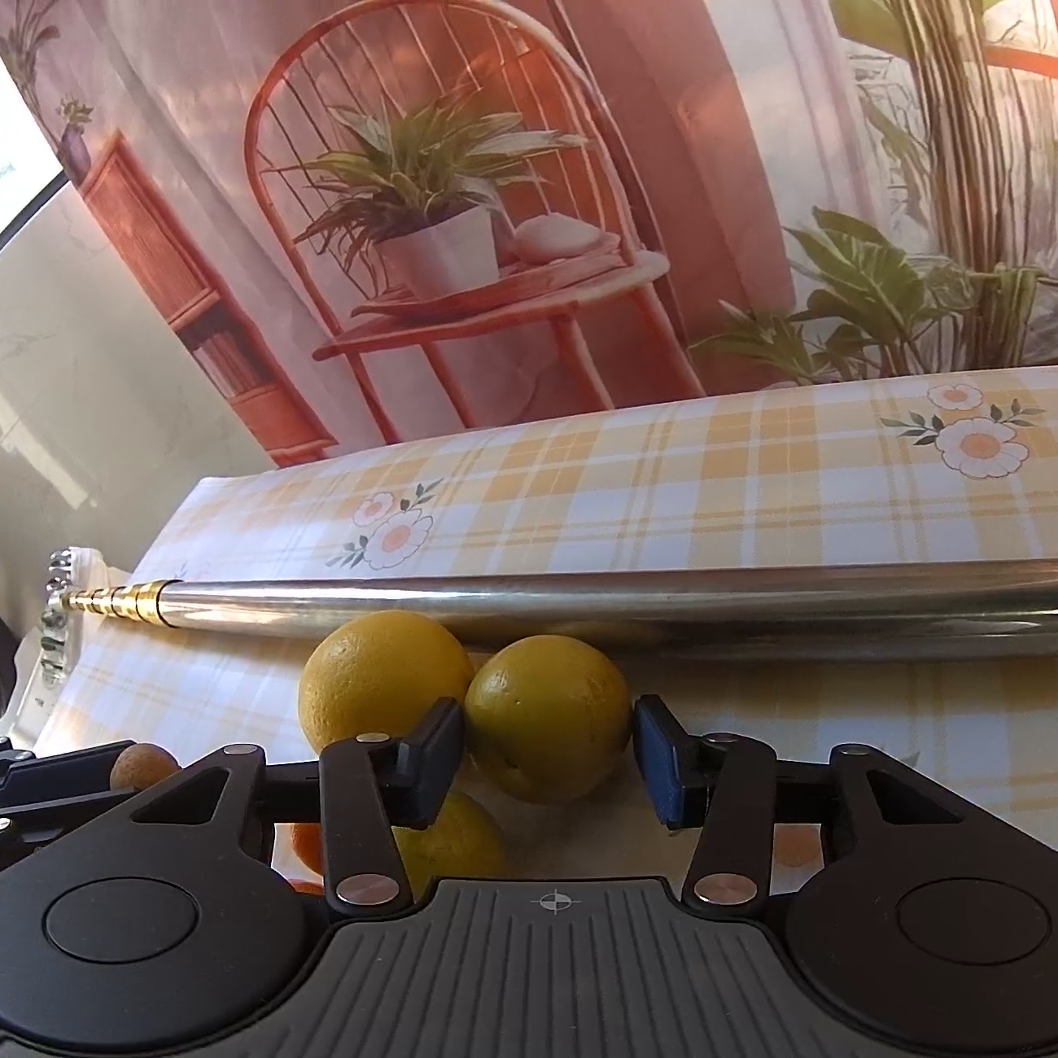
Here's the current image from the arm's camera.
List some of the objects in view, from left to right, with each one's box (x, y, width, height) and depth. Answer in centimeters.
small brown ball: [109, 743, 72, 47], 14.3 cm
yellow lemon: [298, 610, 175, 143], 16.9 cm
yellow lemon: [392, 790, 118, 108], 13.5 cm
yellow lemon: [465, 635, 166, 168], 12.8 cm
small brown ball: [772, 824, 50, 44], 12.7 cm

